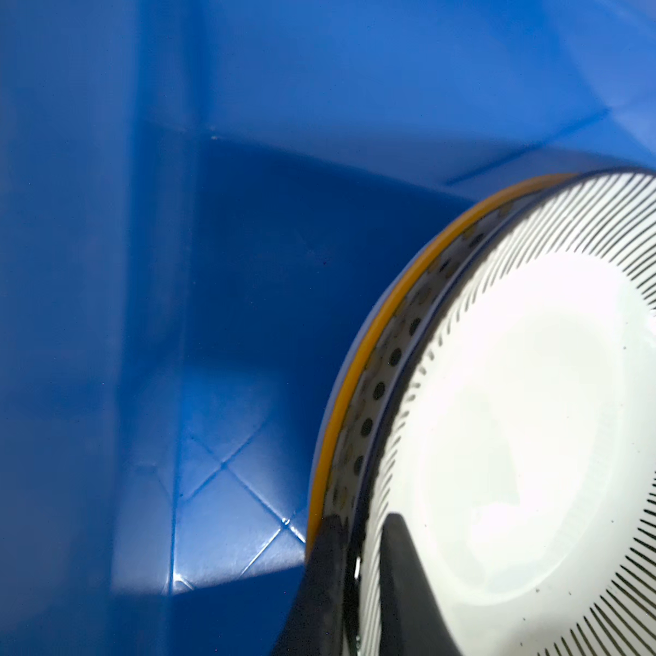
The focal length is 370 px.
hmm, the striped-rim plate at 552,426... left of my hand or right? right
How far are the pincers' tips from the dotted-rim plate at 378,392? 0.038 meters
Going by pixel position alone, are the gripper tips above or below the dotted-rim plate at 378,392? below
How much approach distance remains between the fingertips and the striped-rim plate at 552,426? 0.060 meters
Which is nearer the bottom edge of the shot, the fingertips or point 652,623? point 652,623
